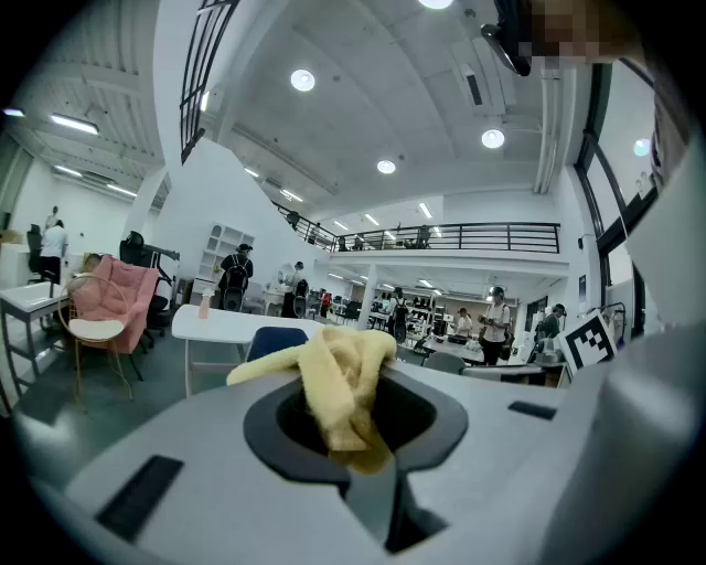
The surface at (270, 209) is how far from the camera? (in feet) 12.1 ft
I'd like to know which is nearer the camera: the surface at (455, 146) or the surface at (306, 150). the surface at (455, 146)
What's the distance to the surface at (360, 206) from the camera position? (in feet) 23.2 ft
As seen in the photo, which lies farther from the camera: the surface at (362, 138) or the surface at (247, 236)? the surface at (362, 138)
Distance of the surface at (397, 215) relative to the surface at (247, 236)? (in feet) 22.6 ft
Camera-to-surface at (397, 215) range? (in feet) 25.8 ft
So how far is the surface at (306, 150) from the surface at (455, 146)? (in feet) 17.1 ft
how far the surface at (362, 138) from the surface at (270, 209)
(in feet) 12.4 ft
